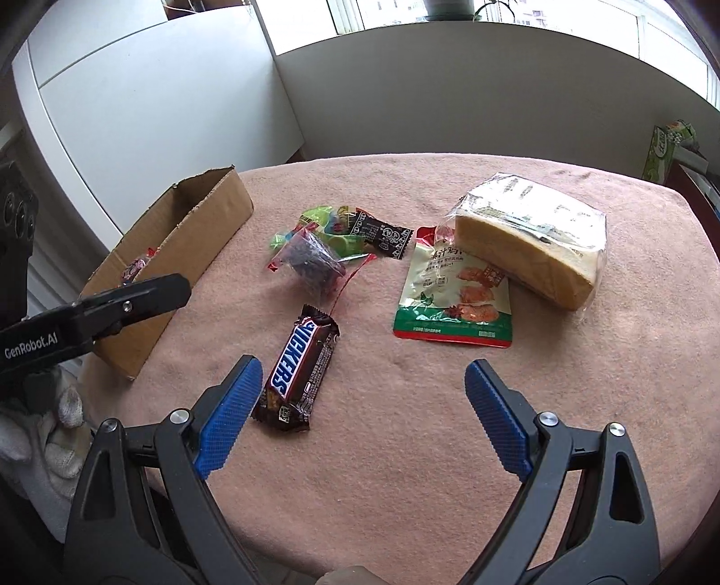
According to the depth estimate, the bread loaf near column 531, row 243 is 5.6 inches from the camera.
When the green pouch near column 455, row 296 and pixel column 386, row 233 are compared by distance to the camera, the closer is the green pouch near column 455, row 296.
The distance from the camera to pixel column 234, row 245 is 11.1 inches.
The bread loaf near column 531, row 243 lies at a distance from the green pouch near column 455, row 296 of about 2.4 inches.
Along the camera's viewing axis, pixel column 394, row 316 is 7.1 inches out.
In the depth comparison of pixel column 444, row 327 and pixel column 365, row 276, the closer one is pixel column 444, row 327.
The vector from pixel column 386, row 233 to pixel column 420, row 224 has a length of 1.4 inches.
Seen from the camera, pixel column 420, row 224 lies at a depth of 9.2 inches.
